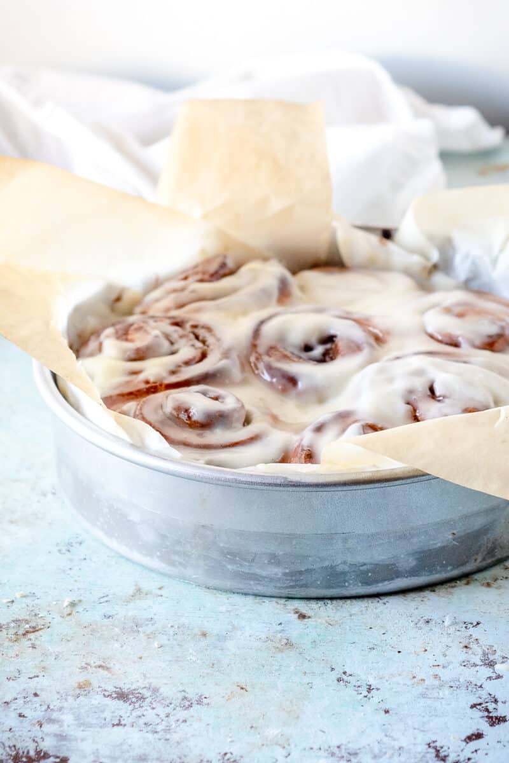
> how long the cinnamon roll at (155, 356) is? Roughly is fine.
About 8 centimetres
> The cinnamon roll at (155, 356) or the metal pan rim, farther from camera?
The cinnamon roll
